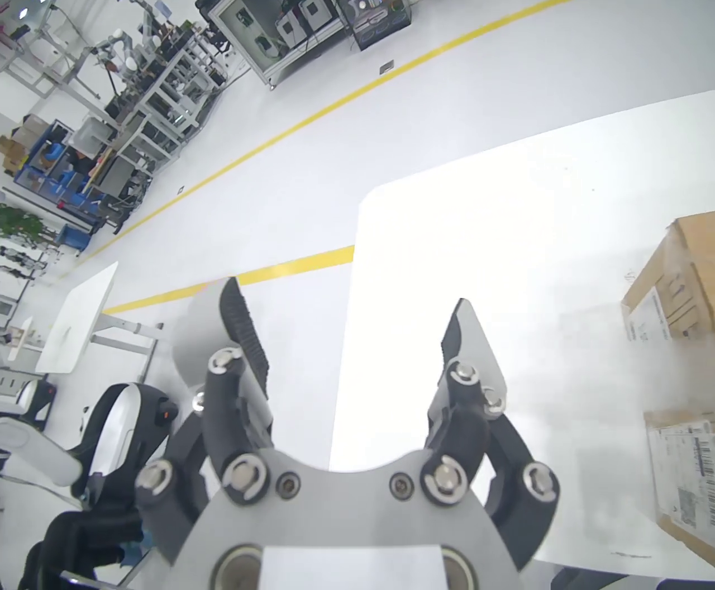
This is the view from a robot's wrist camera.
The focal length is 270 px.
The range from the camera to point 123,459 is 4 ft.
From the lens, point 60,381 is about 9 ft away.
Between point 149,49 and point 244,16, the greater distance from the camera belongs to point 149,49.
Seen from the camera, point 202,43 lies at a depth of 12 ft.
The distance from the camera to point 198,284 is 7 ft.
